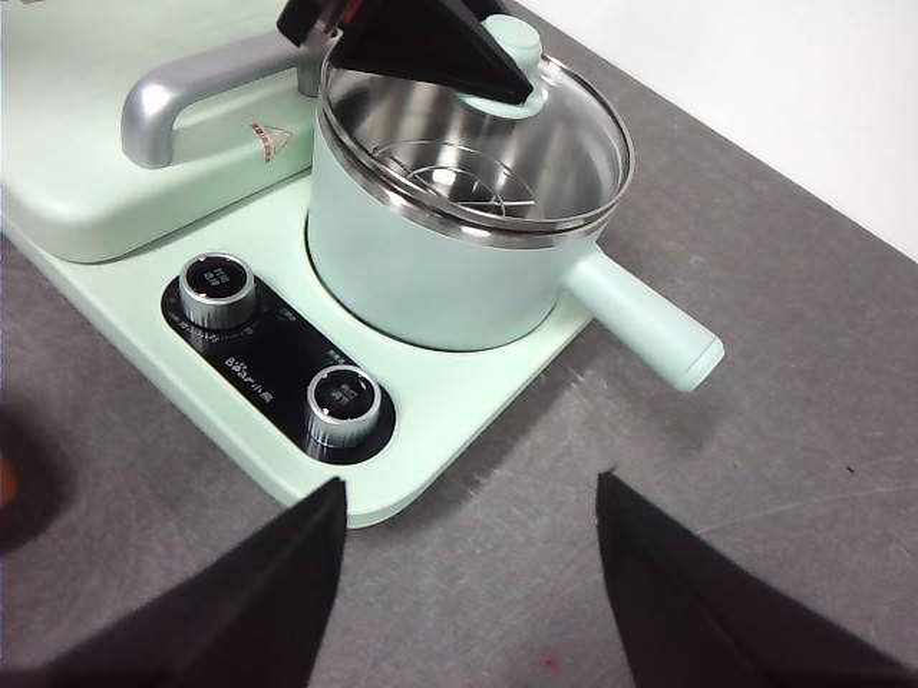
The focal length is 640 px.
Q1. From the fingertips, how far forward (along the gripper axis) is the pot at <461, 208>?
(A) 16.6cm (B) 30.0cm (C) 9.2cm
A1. A

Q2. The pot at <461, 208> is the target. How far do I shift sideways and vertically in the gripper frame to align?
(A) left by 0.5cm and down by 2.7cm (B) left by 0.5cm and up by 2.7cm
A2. B

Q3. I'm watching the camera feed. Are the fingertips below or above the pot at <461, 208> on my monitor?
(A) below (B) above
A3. A

